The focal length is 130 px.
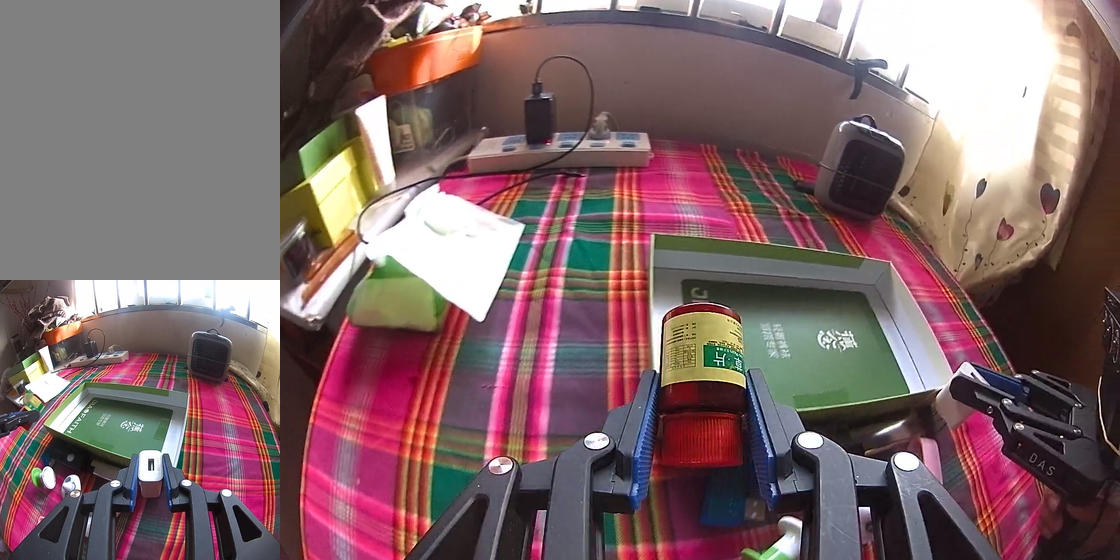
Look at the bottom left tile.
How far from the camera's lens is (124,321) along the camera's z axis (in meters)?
0.49

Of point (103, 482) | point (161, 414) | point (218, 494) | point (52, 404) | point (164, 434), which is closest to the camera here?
point (218, 494)

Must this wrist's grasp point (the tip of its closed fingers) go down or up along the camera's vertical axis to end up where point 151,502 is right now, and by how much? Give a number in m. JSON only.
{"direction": "down", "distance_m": 0.060}

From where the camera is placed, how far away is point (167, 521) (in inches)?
4.73

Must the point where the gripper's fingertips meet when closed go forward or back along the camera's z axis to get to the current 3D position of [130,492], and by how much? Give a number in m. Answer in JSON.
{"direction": "back", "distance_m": 0.058}

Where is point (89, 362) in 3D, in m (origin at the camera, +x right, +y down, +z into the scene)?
(-0.207, -0.232, 0.473)

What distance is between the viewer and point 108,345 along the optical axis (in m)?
0.59

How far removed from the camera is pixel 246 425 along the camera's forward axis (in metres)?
0.20

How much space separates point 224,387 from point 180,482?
1.099 ft

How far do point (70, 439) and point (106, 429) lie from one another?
0.07m

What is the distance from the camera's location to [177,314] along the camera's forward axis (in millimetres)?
383

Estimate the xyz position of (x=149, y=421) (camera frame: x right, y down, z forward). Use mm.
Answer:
(16, 3, 232)

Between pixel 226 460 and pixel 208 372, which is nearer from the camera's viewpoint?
pixel 226 460

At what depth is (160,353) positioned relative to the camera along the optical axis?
0.53 metres

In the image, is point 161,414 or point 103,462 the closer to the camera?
point 103,462

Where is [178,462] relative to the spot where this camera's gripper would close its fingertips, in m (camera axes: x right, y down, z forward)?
(0.044, 0.019, 0.046)

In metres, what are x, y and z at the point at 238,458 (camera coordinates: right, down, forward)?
(0.155, 0.060, 0.161)

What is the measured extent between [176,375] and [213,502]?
35.0 cm

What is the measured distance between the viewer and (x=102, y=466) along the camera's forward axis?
172 millimetres

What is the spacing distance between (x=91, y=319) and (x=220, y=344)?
650 mm

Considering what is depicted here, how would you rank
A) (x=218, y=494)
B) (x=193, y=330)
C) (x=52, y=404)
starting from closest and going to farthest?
(x=218, y=494) → (x=52, y=404) → (x=193, y=330)

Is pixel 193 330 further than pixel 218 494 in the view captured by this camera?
Yes

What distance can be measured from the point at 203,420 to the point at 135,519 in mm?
196

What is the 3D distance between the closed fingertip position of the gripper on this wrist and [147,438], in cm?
8.0

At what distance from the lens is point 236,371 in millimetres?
348

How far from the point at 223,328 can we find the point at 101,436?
54.9 cm

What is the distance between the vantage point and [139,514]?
12.9 cm
